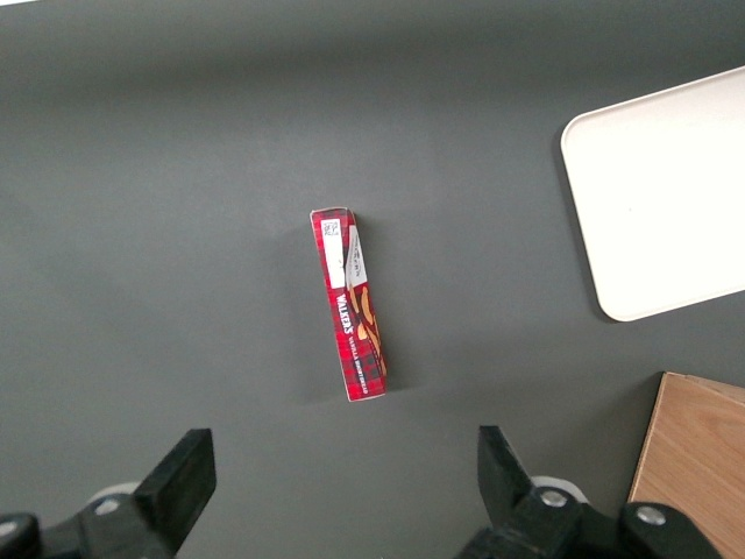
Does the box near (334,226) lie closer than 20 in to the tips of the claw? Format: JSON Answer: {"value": true}
